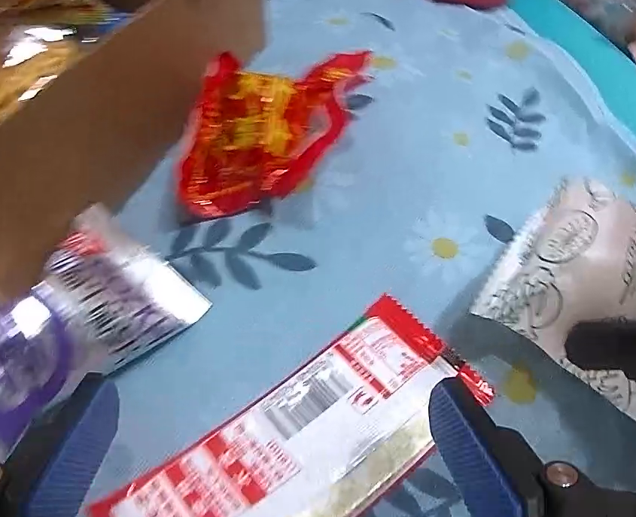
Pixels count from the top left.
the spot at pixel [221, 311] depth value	6.9 in.
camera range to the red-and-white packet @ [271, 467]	5.3 in.
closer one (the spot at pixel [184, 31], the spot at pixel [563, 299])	The spot at pixel [563, 299].
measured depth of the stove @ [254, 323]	Not in this picture.
